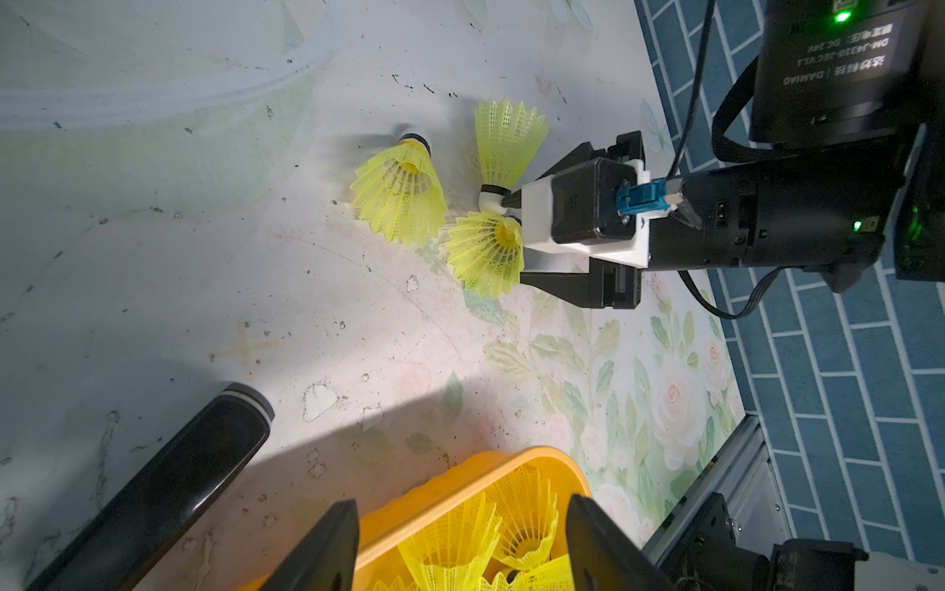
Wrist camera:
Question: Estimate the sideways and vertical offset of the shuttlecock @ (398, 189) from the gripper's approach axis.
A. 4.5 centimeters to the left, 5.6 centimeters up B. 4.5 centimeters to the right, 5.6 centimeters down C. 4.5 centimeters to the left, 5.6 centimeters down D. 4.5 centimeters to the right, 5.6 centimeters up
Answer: A. 4.5 centimeters to the left, 5.6 centimeters up

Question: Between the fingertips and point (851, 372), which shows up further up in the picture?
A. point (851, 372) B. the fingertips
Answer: A. point (851, 372)

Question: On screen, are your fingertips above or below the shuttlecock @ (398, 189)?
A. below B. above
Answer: A. below

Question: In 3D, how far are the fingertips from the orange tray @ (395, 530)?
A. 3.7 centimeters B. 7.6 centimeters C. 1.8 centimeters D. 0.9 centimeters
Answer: B. 7.6 centimeters

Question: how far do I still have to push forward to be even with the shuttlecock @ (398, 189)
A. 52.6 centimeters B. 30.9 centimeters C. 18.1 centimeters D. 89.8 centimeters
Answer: C. 18.1 centimeters

